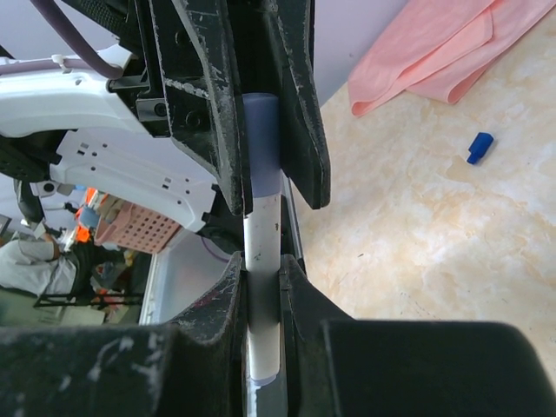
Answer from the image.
Q1. What distance separates the spot at (73, 281) from the spot at (140, 287)? Use cm.
A1. 70.2cm.

Q2. From the spot at (287, 182), how far is the spot at (135, 290)? Use cm.
A2. 319.6cm.

Q3. depth from camera for the spot at (345, 38)
Use cm.
A3. 64.0cm.

Q4. Estimate depth: the spot at (389, 58). Use cm.
A4. 54.7cm.

Q5. Estimate the true distance between the spot at (389, 58) and the spot at (345, 38). Use cm.
A5. 13.4cm.

Q6. Depth estimate for the spot at (135, 290), please. Use cm.
A6. 337.2cm.

Q7. How far off is the spot at (73, 281) from whoever took this picture? Use cm.
A7. 274.2cm.

